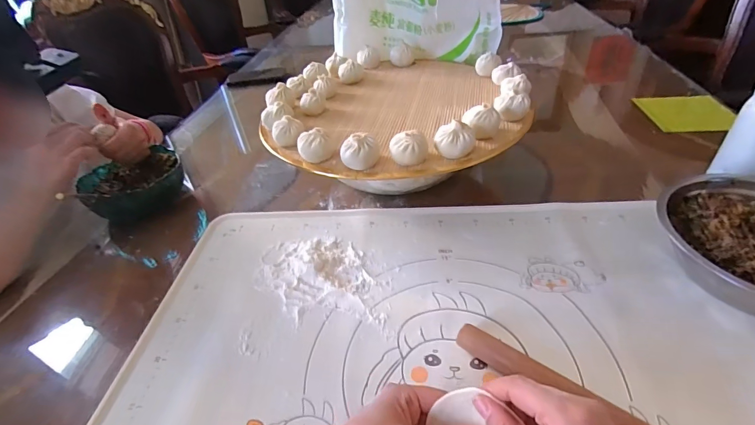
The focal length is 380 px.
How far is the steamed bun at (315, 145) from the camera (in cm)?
46.9
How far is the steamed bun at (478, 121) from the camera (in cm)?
47.5
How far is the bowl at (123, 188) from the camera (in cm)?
62.8
